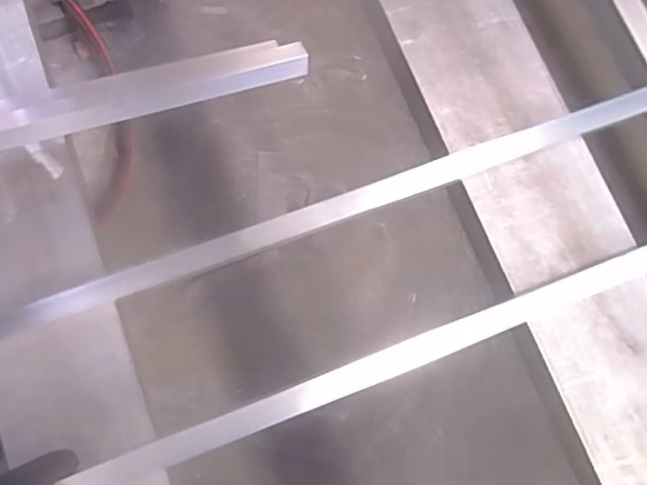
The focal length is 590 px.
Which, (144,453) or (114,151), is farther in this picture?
(114,151)

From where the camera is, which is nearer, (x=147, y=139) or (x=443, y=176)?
(x=443, y=176)

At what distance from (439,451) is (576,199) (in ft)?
2.537

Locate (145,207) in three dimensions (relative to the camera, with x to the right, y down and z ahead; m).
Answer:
(-0.456, -0.090, 1.455)

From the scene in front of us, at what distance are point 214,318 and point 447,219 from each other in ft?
1.984

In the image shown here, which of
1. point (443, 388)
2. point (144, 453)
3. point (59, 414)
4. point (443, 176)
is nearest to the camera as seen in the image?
point (144, 453)

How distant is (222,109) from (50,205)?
863 millimetres

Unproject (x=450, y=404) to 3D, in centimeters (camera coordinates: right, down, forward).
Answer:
(26.6, 34.9, 129.7)

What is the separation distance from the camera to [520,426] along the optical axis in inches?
49.38

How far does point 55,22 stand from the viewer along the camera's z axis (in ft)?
4.684

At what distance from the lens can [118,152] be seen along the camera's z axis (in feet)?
4.707

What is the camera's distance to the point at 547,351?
64.6 cm

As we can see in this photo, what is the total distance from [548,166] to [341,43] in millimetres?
1060

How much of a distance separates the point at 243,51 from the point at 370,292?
0.902 m

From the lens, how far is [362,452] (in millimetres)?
1319

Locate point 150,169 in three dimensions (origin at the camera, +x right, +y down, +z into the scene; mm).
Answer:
(-442, -188, 1454)

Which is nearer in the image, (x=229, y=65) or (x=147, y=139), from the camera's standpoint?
(x=229, y=65)

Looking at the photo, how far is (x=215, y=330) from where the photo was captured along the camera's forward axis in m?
1.387

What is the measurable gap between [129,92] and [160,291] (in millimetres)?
853

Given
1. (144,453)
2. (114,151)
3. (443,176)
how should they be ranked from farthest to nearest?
(114,151)
(443,176)
(144,453)

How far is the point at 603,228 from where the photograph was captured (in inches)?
27.52

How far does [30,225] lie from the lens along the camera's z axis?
62.3cm

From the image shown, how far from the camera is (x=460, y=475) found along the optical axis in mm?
1279
